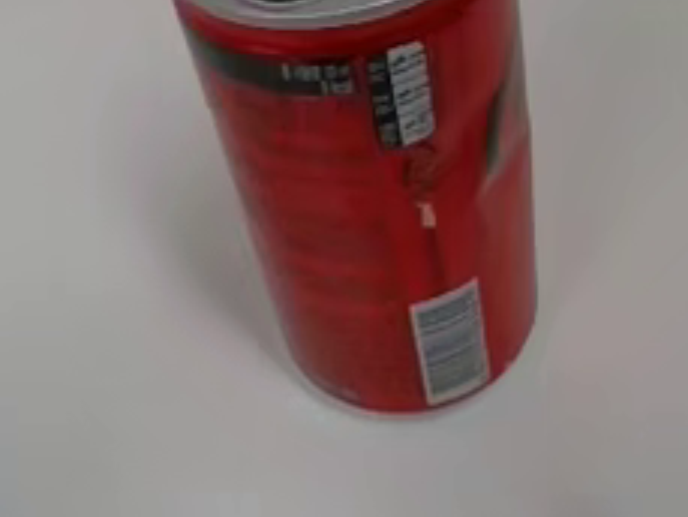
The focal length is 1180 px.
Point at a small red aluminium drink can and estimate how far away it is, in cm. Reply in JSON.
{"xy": [356, 31], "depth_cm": 15.6}
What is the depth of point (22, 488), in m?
0.221
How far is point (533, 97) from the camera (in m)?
0.282
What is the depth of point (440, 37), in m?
0.162
